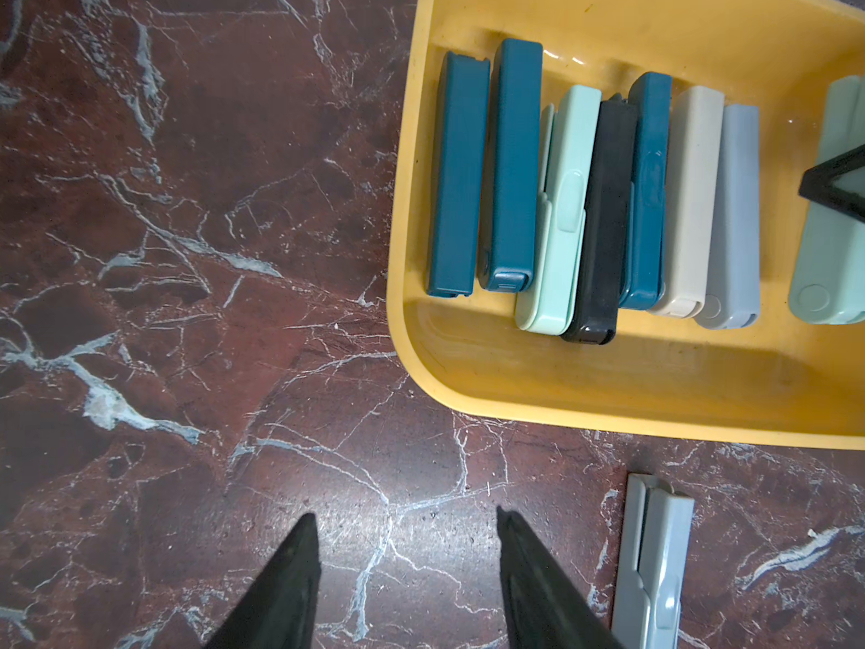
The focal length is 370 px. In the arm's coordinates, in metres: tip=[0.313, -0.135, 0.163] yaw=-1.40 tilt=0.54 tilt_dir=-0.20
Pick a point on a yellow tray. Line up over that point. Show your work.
Yellow tray: at (791, 383)
Going straight down, the gripper lands at: (361, 410)
Gap right in the image ≈ 0.331 m
Gap up in the image ≈ 0.008 m
Image right, in the arm's axes = (cos(yaw), sin(yaw)) = (cos(-1.40), sin(-1.40)) = (0.170, -0.985)
Image up, in the arm's axes = (-sin(yaw), cos(yaw)) = (0.985, 0.170)
Move = gap right × image right + gap up × image up = 0.331 × (0.170, -0.985) + 0.008 × (0.985, 0.170) = (0.064, -0.325) m
Goal = tip + move = (0.313, -0.135) + (0.064, -0.325) = (0.377, -0.460) m
Distance to move = √(0.064² + (-0.325)²) = 0.331 m
Already lined up (within 0.02 m)? 0.331 ≥ 0.02, so no
